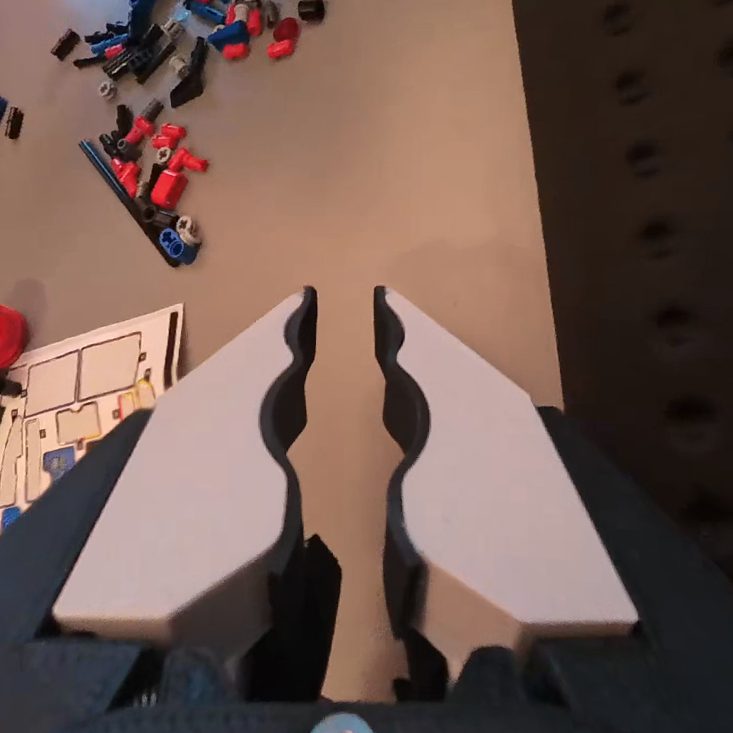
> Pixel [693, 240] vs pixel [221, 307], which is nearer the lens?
Pixel [693, 240].
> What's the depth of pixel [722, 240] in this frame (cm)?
Looks like 13.4 centimeters.
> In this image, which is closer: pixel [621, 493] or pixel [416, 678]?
The closer one is pixel [621, 493].
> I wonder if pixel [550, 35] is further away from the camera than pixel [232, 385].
Yes
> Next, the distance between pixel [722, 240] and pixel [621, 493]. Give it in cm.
Close to 8.6 centimeters.
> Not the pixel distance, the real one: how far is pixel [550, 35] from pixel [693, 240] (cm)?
About 7.8 centimeters.
